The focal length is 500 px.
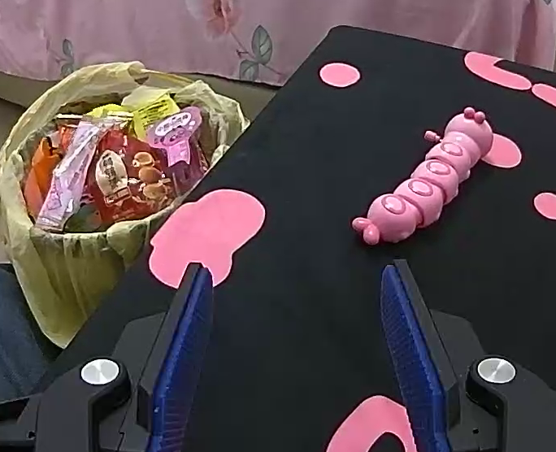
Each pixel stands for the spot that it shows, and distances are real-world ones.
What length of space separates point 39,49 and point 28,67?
0.11 m

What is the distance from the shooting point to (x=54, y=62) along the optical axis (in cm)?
114.7

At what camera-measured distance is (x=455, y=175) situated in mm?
322

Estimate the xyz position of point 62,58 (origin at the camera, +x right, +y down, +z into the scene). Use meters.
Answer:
(-0.538, -0.397, 1.116)

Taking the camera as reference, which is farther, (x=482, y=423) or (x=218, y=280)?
(x=218, y=280)

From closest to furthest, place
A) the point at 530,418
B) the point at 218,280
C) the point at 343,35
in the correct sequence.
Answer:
the point at 530,418
the point at 218,280
the point at 343,35

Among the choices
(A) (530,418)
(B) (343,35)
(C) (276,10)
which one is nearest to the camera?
(A) (530,418)

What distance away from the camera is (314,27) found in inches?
28.22

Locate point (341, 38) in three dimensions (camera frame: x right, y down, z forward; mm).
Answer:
(69, -201, 512)

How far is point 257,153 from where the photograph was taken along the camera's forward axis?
14.81 inches

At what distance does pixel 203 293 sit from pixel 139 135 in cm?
33.6

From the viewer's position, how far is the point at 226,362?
0.26 meters

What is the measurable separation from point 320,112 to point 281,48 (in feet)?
1.35

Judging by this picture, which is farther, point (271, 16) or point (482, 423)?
point (271, 16)

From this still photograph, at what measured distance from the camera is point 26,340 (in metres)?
0.35

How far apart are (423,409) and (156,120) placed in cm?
39.3

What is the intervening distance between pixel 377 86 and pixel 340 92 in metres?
0.04

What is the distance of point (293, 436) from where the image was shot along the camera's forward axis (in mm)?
226

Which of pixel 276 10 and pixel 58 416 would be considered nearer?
pixel 58 416

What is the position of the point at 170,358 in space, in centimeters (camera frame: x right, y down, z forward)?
(-2.0, 2.5, 9.1)

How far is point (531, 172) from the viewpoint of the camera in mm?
356

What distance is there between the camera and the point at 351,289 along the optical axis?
0.29m

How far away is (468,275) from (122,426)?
0.26 meters
